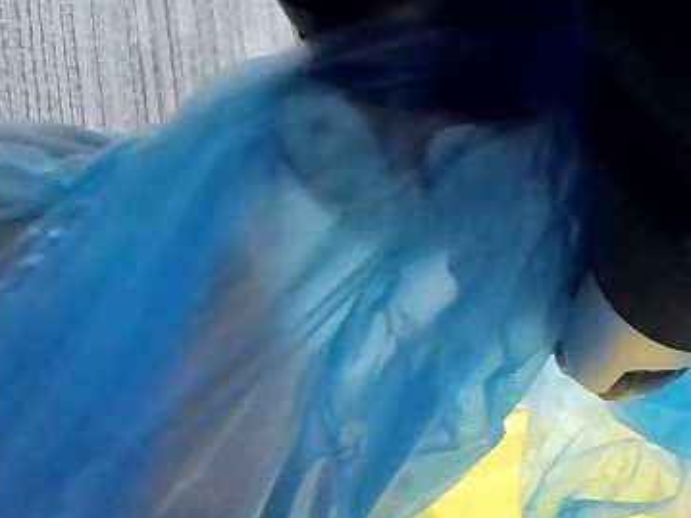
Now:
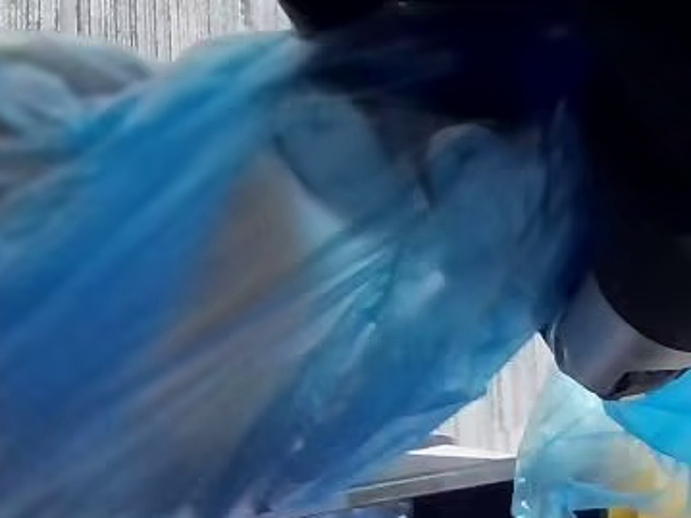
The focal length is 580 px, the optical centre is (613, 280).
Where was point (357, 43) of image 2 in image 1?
on the gripper
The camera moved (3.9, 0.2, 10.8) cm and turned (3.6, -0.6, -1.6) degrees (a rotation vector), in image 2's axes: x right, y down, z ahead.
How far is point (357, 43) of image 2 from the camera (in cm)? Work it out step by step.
Match in image 1: it moves with the camera, so can't triangulate
Estimated depth: about 6.8 cm
